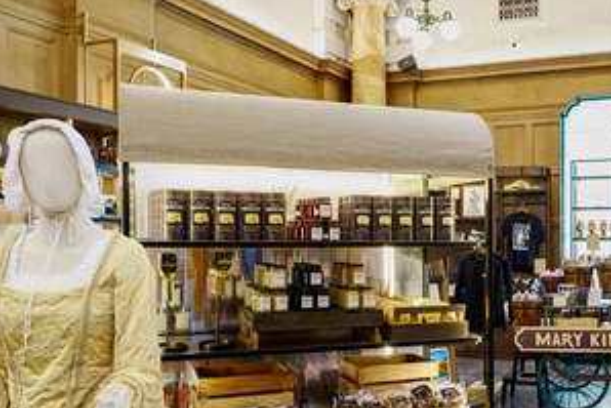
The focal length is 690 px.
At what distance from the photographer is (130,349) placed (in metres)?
1.97

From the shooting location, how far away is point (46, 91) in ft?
19.8

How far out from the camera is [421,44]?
7835 millimetres

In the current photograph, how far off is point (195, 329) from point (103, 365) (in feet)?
2.47

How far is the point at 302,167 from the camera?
2.44 meters

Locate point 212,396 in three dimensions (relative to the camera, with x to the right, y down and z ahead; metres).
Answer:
(-0.32, 0.69, 2.54)

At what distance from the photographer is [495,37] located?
9.91 meters

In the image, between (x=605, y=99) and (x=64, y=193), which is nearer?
(x=64, y=193)

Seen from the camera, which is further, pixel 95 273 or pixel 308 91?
pixel 308 91

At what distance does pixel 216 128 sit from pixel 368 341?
0.95 m

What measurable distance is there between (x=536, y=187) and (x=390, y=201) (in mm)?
7050

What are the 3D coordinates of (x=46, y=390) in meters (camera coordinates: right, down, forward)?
(-0.68, 0.50, 1.97)

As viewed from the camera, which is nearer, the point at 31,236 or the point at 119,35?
the point at 31,236

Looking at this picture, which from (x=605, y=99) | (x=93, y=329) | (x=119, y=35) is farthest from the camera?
(x=605, y=99)

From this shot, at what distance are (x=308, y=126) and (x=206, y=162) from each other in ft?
1.21

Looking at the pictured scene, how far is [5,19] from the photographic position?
5.72 m

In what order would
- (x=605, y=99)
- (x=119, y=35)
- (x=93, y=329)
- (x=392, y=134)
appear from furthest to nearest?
(x=605, y=99) → (x=119, y=35) → (x=392, y=134) → (x=93, y=329)

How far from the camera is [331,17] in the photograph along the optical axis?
10.0 metres

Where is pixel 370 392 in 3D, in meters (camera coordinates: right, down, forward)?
(0.25, 0.72, 2.60)

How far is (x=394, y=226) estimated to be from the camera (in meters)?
2.66

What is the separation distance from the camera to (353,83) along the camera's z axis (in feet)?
33.2

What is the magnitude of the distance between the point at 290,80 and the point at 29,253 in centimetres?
749

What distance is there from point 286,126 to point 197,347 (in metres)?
0.84
